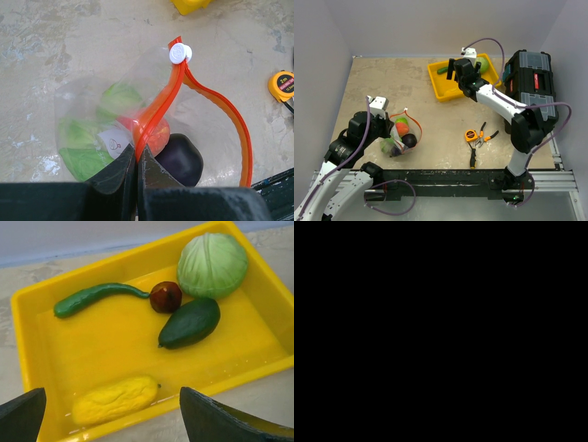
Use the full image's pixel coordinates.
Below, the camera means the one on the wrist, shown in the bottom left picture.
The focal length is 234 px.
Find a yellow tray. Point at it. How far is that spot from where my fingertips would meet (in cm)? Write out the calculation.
Where the fingertips would meet: pixel (110, 392), depth ≈ 14.6 cm
Yellow tray: pixel (24, 343), depth ≈ 33.4 cm
Forward = object depth − fingertip depth = 33.4 − 14.6 = 18.8 cm
Right of the fingertips ≈ -12.6 cm
Down from the fingertips ≈ -2.4 cm
Straight-line distance = √(forward² + right² + down²) = √(18.8² + (-12.6)² + (-2.4)²) = 22.8 cm
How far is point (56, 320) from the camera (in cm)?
40.4
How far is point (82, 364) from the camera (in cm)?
36.6
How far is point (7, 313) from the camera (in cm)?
43.3
